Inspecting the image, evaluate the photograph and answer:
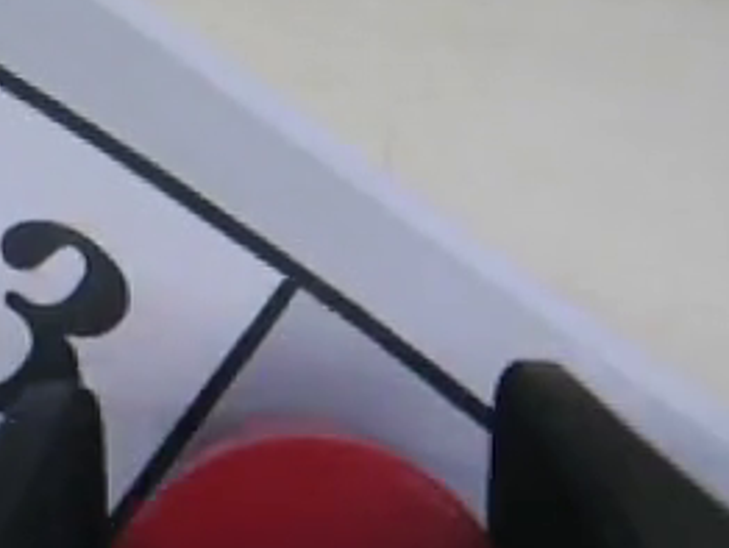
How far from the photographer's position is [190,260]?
0.543 ft

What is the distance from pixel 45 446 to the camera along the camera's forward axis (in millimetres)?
102

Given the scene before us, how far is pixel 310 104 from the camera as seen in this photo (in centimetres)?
16.8

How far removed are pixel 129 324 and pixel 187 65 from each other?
33mm

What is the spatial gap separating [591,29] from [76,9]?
0.064 meters

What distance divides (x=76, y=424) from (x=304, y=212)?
65 mm

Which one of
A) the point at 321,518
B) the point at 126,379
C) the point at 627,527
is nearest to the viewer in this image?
the point at 627,527

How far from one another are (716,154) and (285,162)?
0.173 ft

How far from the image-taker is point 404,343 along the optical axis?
167mm

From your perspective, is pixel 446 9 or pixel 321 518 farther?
pixel 446 9

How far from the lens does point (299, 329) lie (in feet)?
0.545

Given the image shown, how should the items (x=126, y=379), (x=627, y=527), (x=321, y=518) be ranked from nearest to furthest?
(x=627, y=527)
(x=321, y=518)
(x=126, y=379)

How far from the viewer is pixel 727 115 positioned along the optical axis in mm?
172

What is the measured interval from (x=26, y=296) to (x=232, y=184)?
0.028 m

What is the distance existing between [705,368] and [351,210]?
4.6cm

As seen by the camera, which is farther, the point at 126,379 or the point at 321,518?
the point at 126,379

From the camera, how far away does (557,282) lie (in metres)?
0.169

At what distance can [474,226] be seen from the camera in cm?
16.9

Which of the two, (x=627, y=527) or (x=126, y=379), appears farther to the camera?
(x=126, y=379)

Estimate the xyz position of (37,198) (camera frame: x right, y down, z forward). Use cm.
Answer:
(-4.0, -0.9, 16.4)

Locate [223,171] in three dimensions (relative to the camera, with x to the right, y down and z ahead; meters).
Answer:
(-0.017, -0.013, 0.166)

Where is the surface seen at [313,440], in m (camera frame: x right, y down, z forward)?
(-0.004, 0.014, 0.113)

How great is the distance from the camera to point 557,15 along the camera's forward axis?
0.562ft
